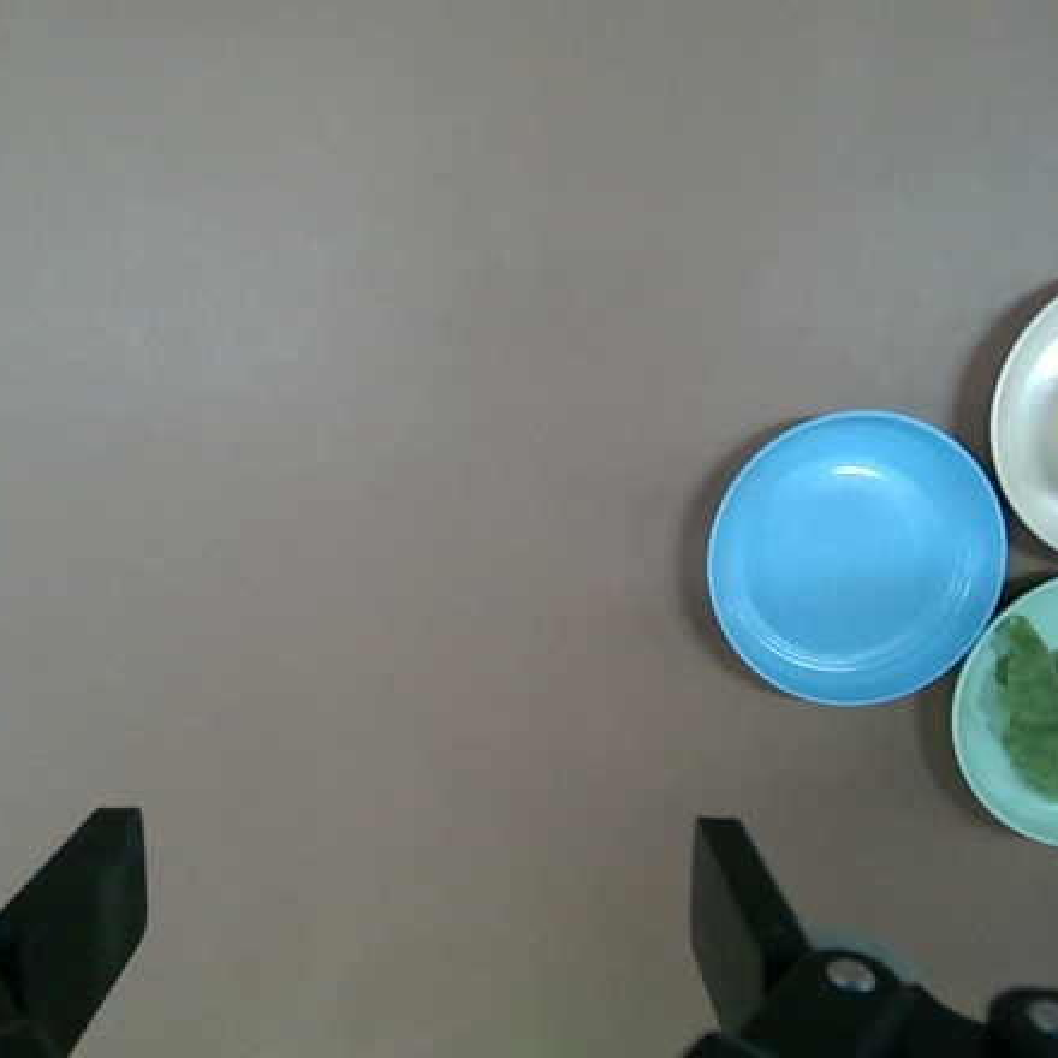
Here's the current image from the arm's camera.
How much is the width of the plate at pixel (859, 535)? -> About 0.193 meters.
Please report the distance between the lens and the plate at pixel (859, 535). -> The depth is 0.623 meters.
